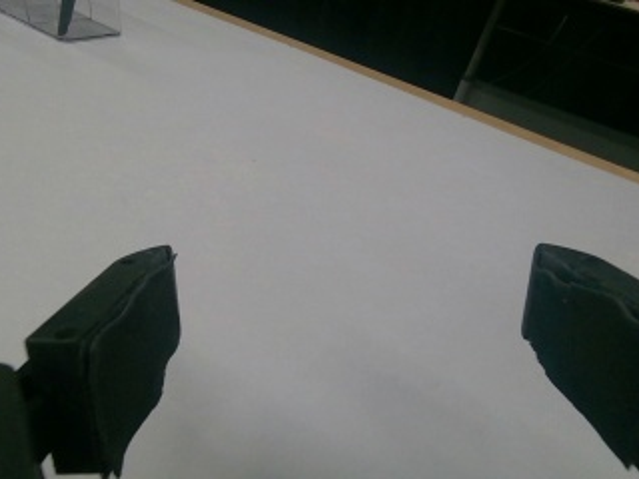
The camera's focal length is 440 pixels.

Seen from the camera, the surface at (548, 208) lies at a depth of 31 cm.
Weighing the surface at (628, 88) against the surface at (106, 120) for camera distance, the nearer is the surface at (106, 120).
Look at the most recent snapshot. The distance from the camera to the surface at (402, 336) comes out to 19 cm.
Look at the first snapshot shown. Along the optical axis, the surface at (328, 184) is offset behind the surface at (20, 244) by 9 cm.
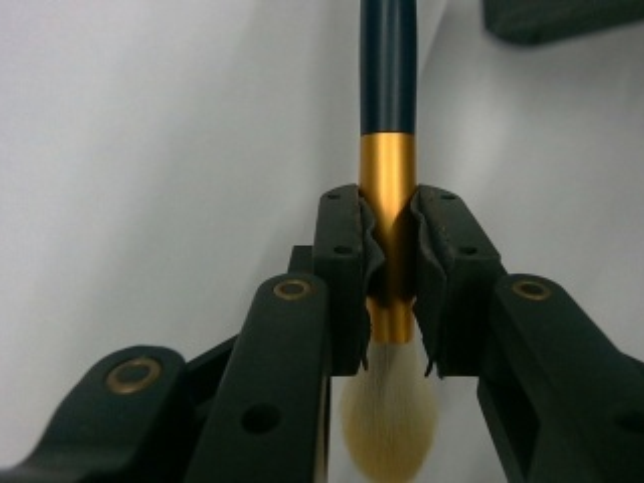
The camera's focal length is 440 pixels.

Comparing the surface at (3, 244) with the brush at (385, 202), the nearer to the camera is the brush at (385, 202).
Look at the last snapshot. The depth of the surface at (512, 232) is 13 cm.
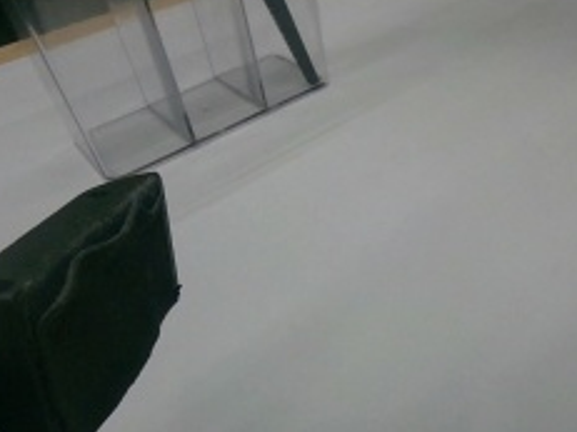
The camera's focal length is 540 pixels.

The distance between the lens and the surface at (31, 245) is 8 cm.
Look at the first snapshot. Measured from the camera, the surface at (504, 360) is 19 cm away.
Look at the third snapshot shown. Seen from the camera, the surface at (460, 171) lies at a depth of 23 cm.
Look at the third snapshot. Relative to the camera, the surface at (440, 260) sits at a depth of 19 cm.
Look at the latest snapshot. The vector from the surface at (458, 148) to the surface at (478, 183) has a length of 3 cm.
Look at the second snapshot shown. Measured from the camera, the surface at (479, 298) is 7 cm away.
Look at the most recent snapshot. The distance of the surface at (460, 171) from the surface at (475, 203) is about 2 cm.
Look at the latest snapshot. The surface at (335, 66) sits 32 cm from the camera.
